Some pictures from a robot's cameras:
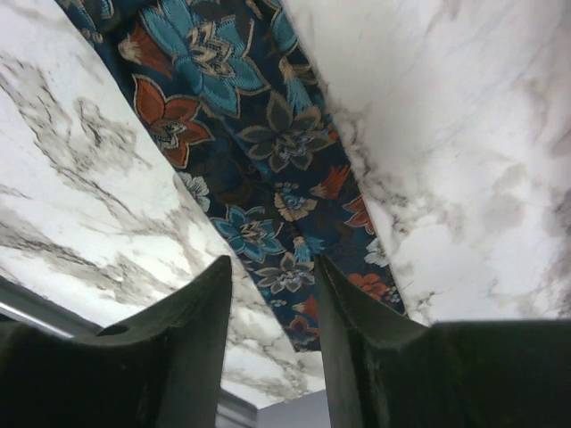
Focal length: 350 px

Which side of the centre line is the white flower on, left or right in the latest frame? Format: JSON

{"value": "left"}

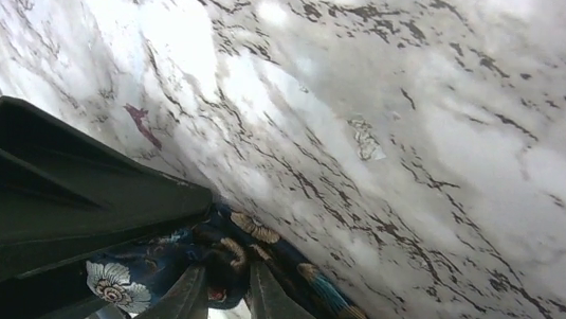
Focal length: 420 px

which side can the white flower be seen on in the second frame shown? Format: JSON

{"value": "left"}

